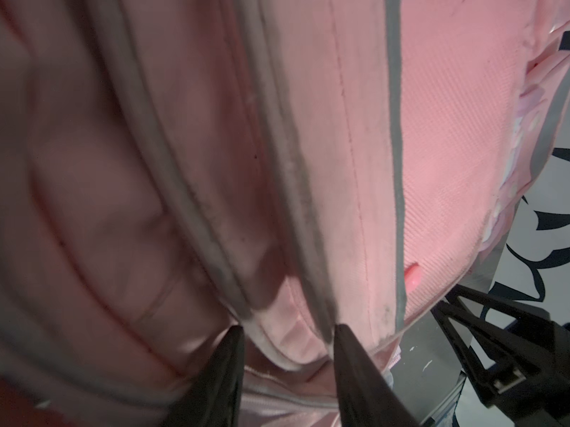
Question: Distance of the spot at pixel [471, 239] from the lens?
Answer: 155 millimetres

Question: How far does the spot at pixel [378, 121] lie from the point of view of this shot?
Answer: 73 millimetres

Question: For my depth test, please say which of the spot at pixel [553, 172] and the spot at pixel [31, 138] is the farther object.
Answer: the spot at pixel [553, 172]

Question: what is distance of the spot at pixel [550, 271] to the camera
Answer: 547 millimetres

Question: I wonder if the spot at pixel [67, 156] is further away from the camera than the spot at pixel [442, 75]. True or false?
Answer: false

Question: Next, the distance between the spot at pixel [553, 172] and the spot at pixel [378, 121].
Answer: 755 millimetres

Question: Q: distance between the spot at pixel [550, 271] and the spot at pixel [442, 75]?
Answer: 733 millimetres

